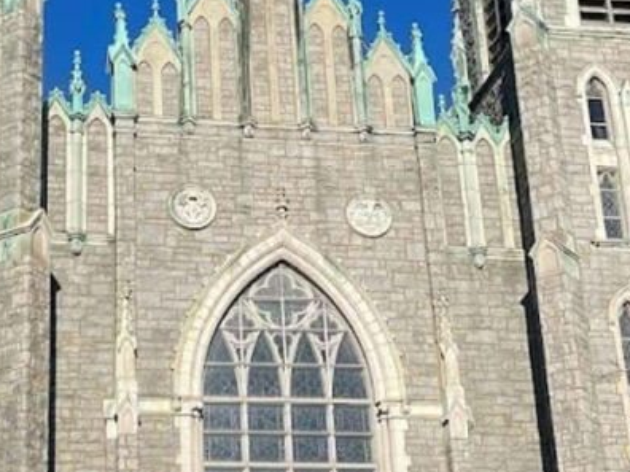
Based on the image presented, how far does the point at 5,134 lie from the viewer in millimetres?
28480

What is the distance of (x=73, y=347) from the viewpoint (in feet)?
91.4

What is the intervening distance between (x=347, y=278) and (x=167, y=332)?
11.3 feet

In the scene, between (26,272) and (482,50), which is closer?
(26,272)

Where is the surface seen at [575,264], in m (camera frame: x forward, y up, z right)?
(29.66, -0.51, 4.68)

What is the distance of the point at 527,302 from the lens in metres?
30.1

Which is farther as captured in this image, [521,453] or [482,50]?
[482,50]

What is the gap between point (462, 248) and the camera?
30.4m

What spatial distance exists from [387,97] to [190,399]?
292 inches

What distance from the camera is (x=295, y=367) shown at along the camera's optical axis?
28.9 m

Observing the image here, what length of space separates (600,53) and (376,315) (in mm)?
7440

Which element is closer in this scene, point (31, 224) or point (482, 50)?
point (31, 224)

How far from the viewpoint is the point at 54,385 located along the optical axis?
27495 millimetres

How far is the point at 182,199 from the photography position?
29.4 metres

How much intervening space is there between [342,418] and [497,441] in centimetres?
271

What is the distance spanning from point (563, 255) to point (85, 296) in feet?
27.9

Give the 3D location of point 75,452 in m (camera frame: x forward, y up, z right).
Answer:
(27.11, -3.56, -3.94)

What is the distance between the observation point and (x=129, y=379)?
27.4 metres

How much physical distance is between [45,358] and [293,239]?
538 cm

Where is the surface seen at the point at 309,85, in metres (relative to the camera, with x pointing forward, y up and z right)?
(31.22, 2.88, -0.11)

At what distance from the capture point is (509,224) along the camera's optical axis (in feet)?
101
